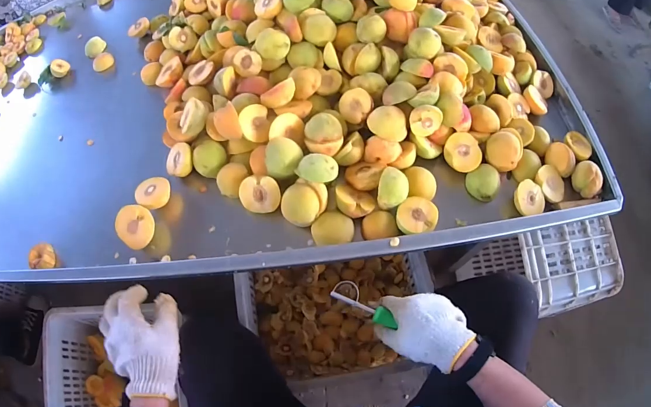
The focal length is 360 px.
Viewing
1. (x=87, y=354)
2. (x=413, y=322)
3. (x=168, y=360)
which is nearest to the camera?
(x=168, y=360)

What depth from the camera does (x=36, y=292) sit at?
2.674 feet

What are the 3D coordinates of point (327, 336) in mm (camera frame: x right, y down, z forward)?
(8, 249, 644)

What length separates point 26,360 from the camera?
0.69 m

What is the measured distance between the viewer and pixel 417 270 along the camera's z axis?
0.67m

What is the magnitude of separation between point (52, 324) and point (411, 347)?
2.459 feet

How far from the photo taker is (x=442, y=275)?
94.0cm

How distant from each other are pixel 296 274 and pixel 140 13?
2.803 ft

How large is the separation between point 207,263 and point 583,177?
66.5 centimetres

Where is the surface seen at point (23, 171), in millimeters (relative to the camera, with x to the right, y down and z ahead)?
(-713, -80, 625)

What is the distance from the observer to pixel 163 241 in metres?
0.55

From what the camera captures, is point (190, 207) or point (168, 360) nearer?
point (168, 360)

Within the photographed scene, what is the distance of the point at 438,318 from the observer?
1.332ft

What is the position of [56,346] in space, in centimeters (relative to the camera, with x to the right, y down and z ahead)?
(-58.8, 32.4, 58.4)

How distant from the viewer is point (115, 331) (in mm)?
350

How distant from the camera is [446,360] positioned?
377 millimetres

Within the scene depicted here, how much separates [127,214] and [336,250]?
0.33 m

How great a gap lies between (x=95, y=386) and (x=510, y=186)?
100.3 cm

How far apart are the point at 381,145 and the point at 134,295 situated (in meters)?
0.42

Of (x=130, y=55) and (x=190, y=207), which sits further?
(x=130, y=55)

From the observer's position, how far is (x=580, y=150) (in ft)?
1.86

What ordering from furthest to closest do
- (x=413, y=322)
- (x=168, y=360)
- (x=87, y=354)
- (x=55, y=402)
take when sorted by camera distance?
1. (x=87, y=354)
2. (x=55, y=402)
3. (x=413, y=322)
4. (x=168, y=360)

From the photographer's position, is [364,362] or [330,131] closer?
[330,131]
